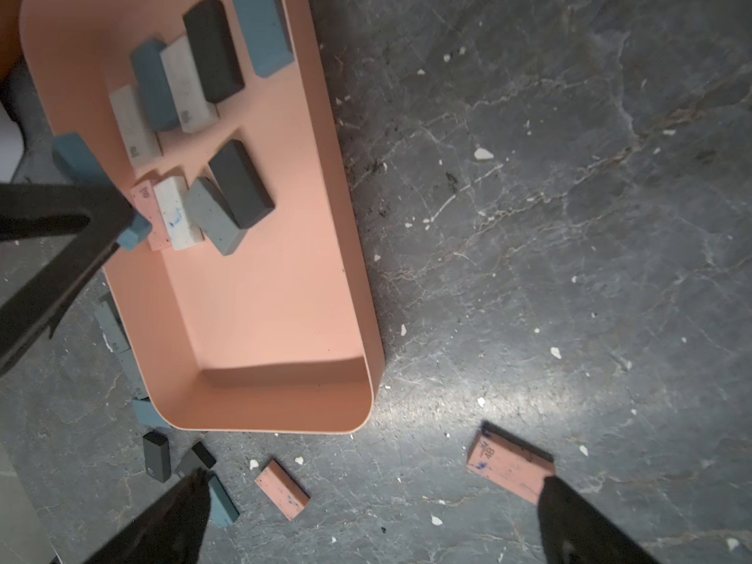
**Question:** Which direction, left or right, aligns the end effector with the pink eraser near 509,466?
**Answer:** Right

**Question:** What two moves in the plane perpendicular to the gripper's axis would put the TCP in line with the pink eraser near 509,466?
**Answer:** Right: 79 millimeters, down: 89 millimeters

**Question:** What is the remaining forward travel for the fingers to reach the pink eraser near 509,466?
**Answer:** Around 79 millimeters

